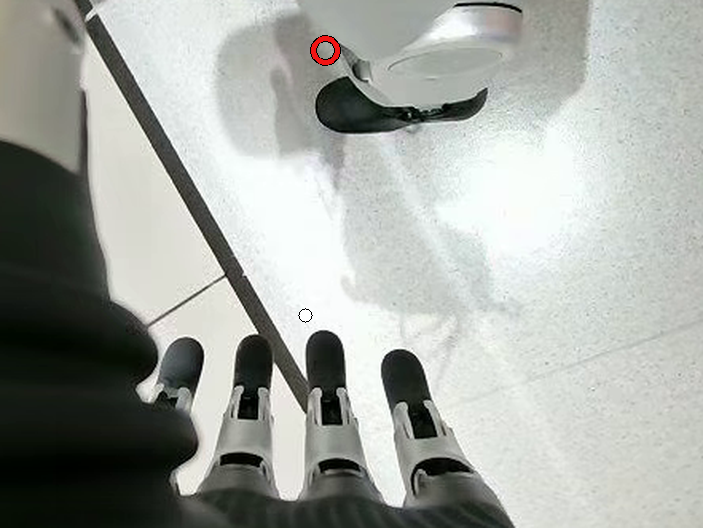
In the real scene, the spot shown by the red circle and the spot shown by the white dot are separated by 13 inches, point to point.
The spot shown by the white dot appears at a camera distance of 26 inches.
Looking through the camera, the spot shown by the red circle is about 24 inches away.
